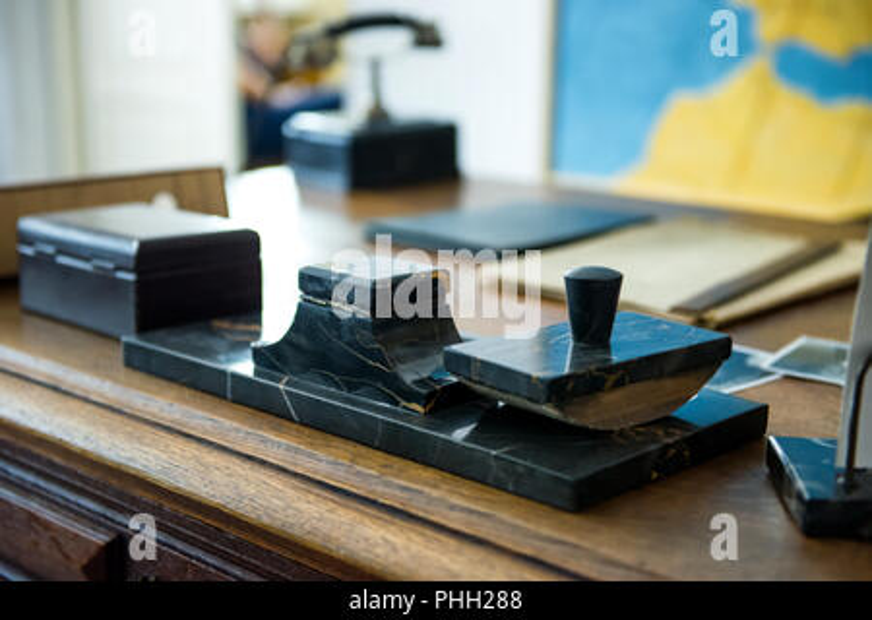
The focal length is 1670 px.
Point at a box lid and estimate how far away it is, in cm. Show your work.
Location: (138, 237)
Opposite edges: (18, 231), (258, 243)
Size in the image = sqrt((258 - 18)^2 + (243 - 231)^2) = 240 px
True size: about 15.2 cm
Distance = focal length * true size / size in the image = 1670 * 15.2 / 240 = 105.8 cm
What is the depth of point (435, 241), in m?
1.361
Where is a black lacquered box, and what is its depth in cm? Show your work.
Location: (136, 268)
Opposite edges: (20, 264), (260, 270)
Size in the image = sqrt((260 - 20)^2 + (270 - 264)^2) = 240 px
True size: about 15.2 cm
Distance = focal length * true size / size in the image = 1670 * 15.2 / 240 = 105.8 cm
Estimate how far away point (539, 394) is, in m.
0.801
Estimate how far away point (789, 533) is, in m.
0.782
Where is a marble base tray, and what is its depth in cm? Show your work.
Location: (456, 427)
Opposite edges: (124, 363), (752, 438)
Size in the image = sqrt((752 - 124)^2 + (438 - 363)^2) = 632 px
True size: about 32.3 cm
Distance = focal length * true size / size in the image = 1670 * 32.3 / 632 = 85.3 cm
